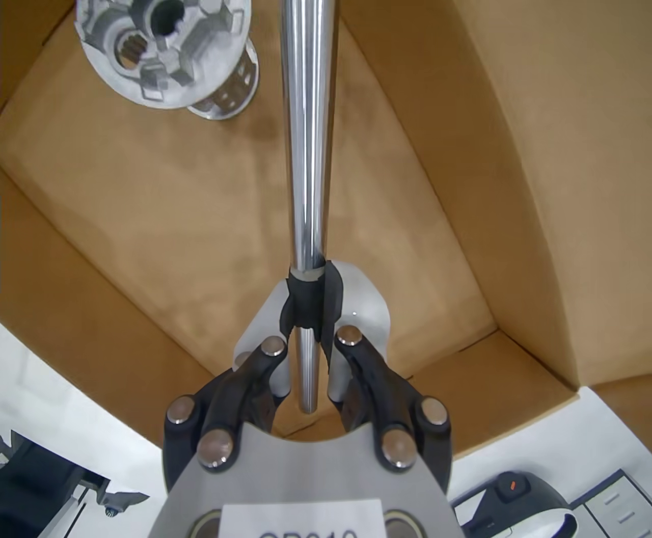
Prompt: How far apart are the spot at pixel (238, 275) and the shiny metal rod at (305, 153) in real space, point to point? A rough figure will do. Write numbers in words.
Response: eleven centimetres

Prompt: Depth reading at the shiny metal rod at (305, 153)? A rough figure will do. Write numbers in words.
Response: eight centimetres

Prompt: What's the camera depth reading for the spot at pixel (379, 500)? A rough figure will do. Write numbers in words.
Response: five centimetres

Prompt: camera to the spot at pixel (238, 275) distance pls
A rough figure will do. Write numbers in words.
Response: sixteen centimetres

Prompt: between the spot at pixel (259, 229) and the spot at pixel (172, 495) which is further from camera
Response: the spot at pixel (259, 229)

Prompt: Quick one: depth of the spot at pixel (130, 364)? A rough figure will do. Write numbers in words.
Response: fifteen centimetres

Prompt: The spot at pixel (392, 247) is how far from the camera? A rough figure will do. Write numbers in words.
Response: sixteen centimetres

